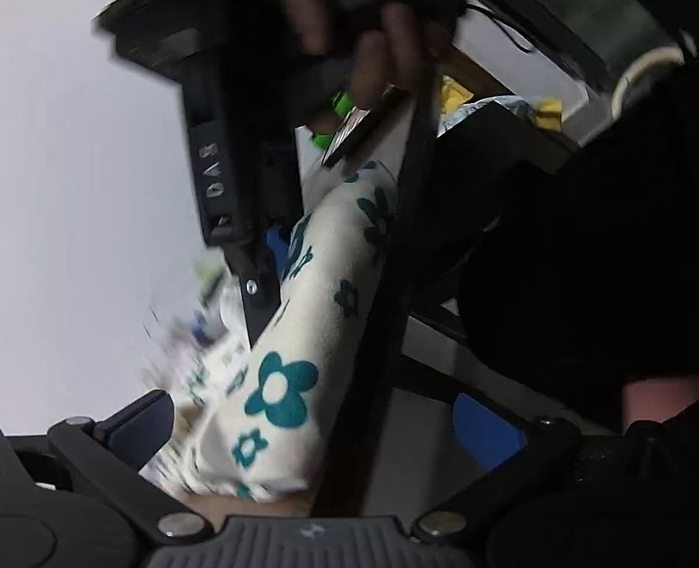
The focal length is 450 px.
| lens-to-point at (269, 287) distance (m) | 0.199 |
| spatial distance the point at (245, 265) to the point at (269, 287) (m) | 0.015 |
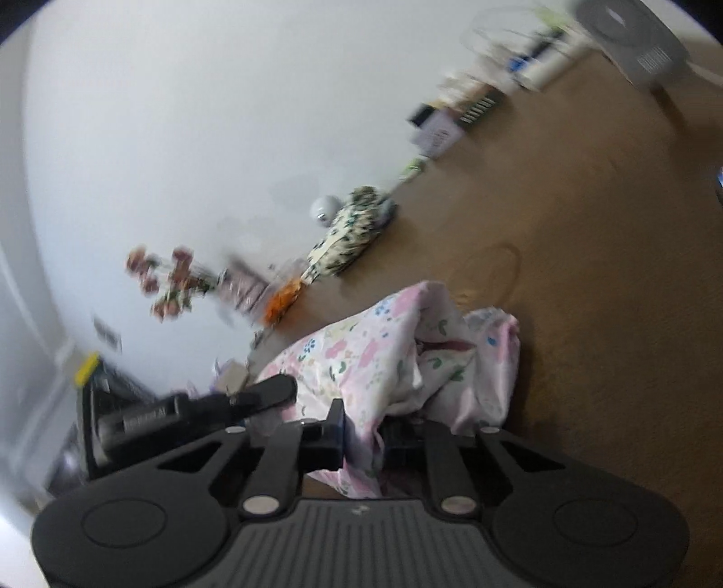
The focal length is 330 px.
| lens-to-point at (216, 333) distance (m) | 1.597 |
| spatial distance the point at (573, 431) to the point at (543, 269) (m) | 0.098 |
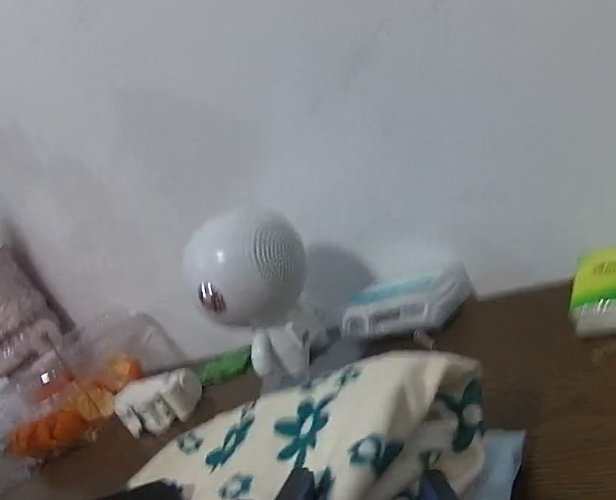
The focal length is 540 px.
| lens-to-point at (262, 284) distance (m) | 0.348 |
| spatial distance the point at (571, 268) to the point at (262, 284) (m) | 0.200 |
